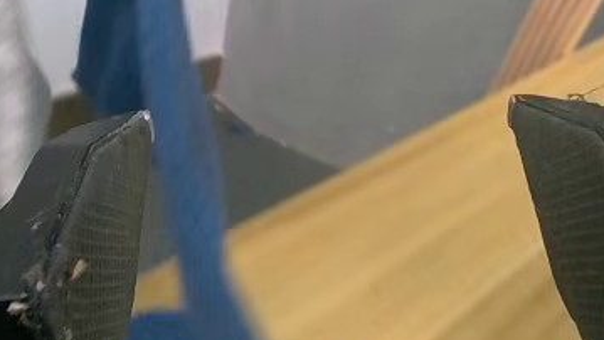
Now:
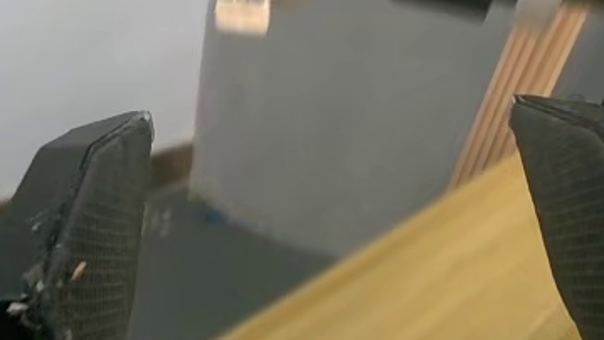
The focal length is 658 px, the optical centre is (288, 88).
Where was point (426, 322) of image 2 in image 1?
[465, 212]
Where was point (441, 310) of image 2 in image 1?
[480, 203]
